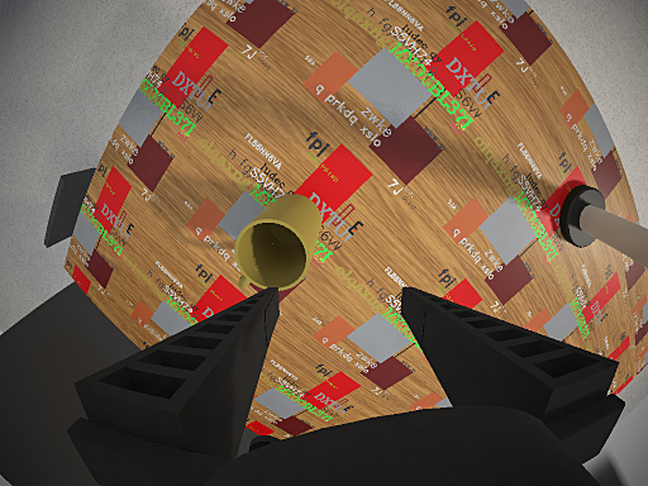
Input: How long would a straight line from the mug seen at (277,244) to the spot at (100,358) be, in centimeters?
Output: 51.2 cm
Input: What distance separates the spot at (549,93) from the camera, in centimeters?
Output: 25.8 cm
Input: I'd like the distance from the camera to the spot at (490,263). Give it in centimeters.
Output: 34.5 cm
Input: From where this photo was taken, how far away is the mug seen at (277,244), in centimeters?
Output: 34.3 cm
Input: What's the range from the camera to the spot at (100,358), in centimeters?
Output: 46.4 cm
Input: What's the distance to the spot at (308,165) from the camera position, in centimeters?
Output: 32.4 cm
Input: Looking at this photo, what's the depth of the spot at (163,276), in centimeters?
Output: 39.6 cm
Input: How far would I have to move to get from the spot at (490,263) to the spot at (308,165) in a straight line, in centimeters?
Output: 26.9 cm
